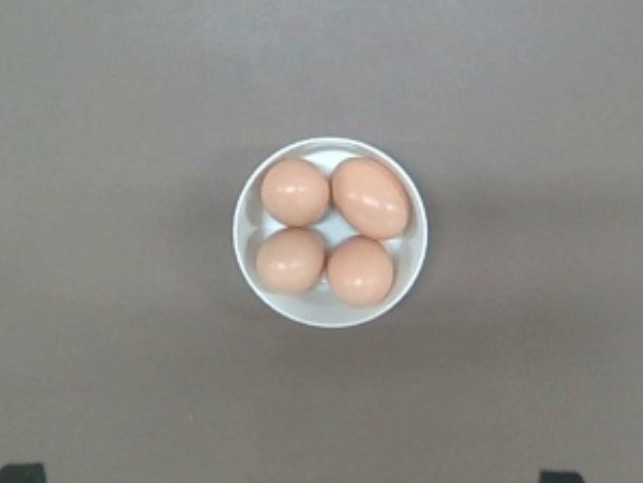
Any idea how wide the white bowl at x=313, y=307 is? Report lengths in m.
0.120 meters
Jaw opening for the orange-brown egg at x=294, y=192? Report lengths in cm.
4.2 centimeters
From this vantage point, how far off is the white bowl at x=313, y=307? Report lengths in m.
0.529 meters
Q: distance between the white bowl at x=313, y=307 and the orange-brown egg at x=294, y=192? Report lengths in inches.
3.1 inches
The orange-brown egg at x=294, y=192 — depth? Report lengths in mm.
501 millimeters
